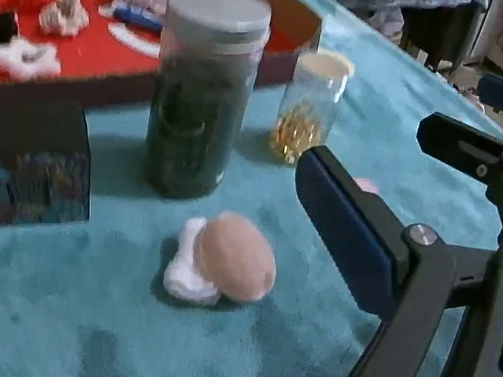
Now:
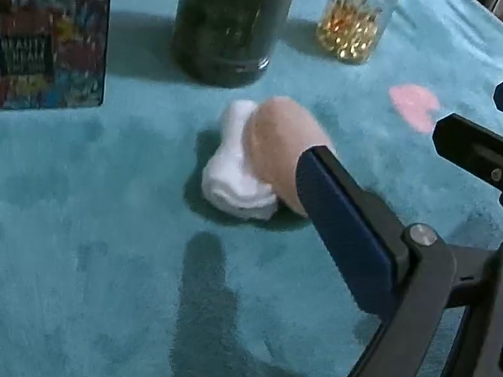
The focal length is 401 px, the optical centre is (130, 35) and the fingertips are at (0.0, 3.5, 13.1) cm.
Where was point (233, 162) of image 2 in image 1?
[186, 266]
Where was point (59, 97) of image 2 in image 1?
[55, 217]
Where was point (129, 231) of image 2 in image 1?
[113, 316]
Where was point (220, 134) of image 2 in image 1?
[178, 244]
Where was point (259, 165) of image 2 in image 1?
[204, 268]
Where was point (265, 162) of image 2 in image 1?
[208, 266]
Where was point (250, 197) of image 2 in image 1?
[198, 291]
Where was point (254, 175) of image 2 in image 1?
[200, 275]
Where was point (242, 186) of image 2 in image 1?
[192, 284]
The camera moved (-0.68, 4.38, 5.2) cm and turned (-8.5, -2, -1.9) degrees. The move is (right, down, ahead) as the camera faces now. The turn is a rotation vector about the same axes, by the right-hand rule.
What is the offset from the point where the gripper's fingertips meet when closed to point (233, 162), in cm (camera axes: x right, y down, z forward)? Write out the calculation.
Match in image 1: (186, 266)
Lens distortion: large, but it mostly cancels out here
With the camera's turn undone = (186, 266) rotated by (8.5, 2, 1.9) degrees = (190, 195)
Shift in x = 190 - 233 = -43 px
Pixels from centre = 190 - 130 = 60 px
Depth = (focal length * move right - pixels from centre * move ahead) / shift = (401 * (-0.68) - 60 * 5.2) / (-43) = (-272.68 - 312) / (-43) = -584.68 / (-43) = 13.6 cm
Right of the camera: about 3.7 cm
Down from the camera: about 4.6 cm
Offset = (right, down, depth) - fingertips = (3.7, 4.6, 13.6) - (0.0, 3.5, 13.1) = (3.7, 1.1, 0.5) cm
Between the fingers? maybe
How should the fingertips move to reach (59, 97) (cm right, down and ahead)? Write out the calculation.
Match in image 1: (55, 217)
Lens distortion: too large to triangulate
Depth by eye: about 17.6 cm
Right of the camera = (x - centre x) * depth / focal length = (59 - 130) * 17.6 / 401 = -3.1 cm
Down from the camera = (y - centre y) * depth / focal length = (97 - 35) * 17.6 / 401 = 2.7 cm
Offset = (right, down, depth) - fingertips = (-3.1, 2.7, 17.6) - (0.0, 3.5, 13.1) = (-3.1, -0.8, 4.5) cm
Between the fingers? no
